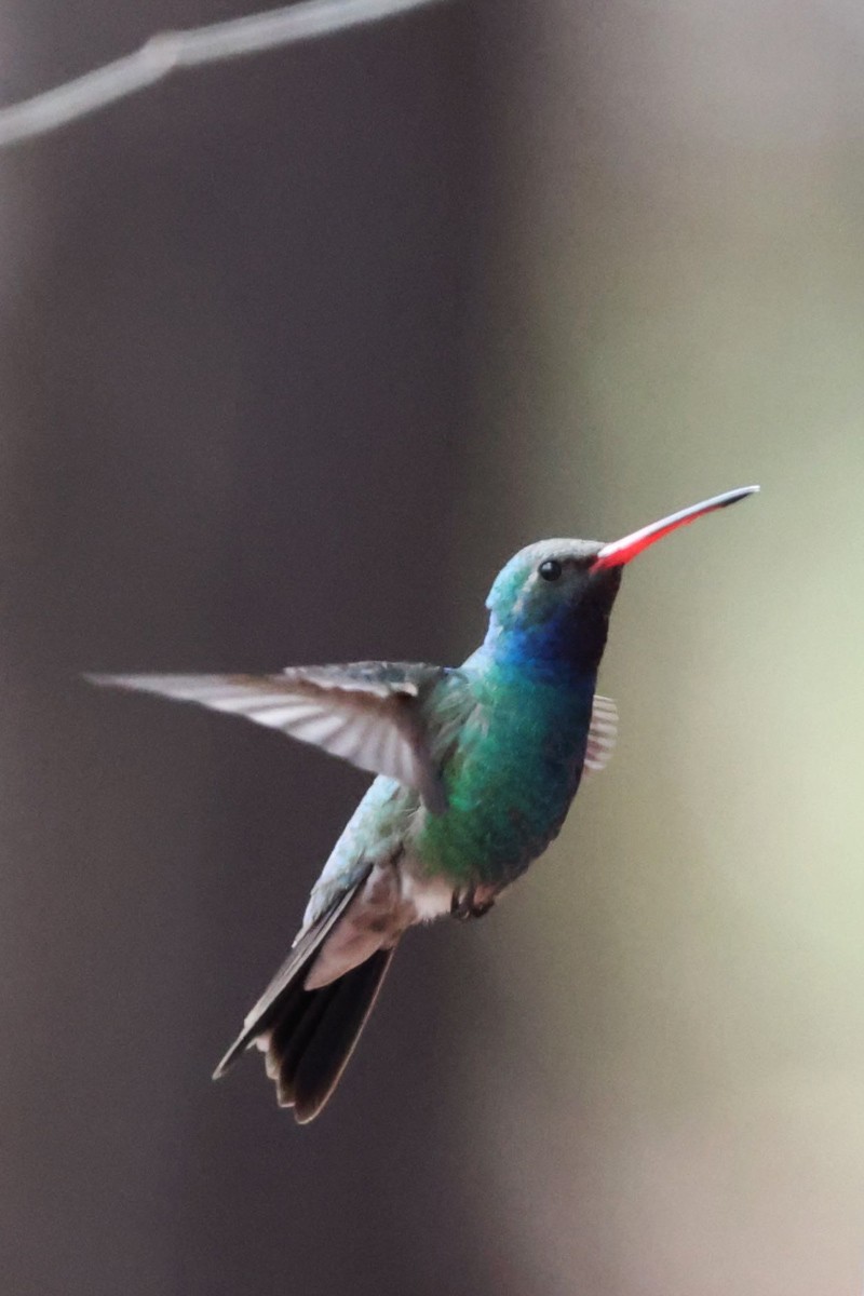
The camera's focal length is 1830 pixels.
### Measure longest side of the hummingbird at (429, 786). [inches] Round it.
approx. 4 inches

